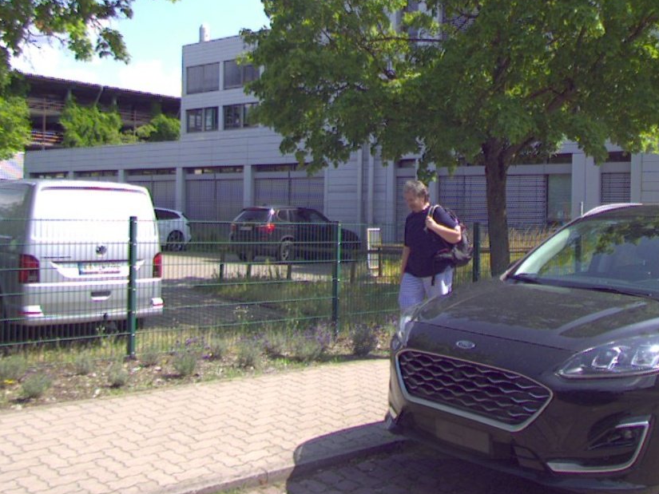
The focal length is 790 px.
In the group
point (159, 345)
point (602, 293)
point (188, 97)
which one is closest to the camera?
point (602, 293)

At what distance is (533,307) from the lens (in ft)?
14.0

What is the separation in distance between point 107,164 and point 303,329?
116 feet

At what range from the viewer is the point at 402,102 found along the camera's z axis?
1304cm

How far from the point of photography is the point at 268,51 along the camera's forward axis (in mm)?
14066

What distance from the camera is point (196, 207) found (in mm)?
37794

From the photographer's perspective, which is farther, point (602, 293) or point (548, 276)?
point (548, 276)

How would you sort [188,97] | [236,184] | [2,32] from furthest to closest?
[188,97] → [236,184] → [2,32]

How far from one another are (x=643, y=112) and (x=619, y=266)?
6.00m

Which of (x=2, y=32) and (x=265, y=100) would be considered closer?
(x=2, y=32)

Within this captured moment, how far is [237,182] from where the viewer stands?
118ft

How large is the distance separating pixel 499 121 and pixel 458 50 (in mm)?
1524

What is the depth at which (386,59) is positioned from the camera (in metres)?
17.0

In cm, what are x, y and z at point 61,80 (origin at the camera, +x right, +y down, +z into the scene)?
(-2266, -1367, 6740)

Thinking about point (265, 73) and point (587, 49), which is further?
point (265, 73)

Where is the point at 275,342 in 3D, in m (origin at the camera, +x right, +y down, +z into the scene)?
(-0.52, 0.90, 7.81)

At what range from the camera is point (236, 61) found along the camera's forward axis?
14821 millimetres

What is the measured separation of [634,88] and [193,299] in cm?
800

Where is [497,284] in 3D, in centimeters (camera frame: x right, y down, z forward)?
(106, 22, 498)

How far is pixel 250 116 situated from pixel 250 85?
5.24 feet

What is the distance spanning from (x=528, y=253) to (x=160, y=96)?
73485 millimetres

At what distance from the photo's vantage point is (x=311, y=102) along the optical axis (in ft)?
48.9

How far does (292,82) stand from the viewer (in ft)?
42.3
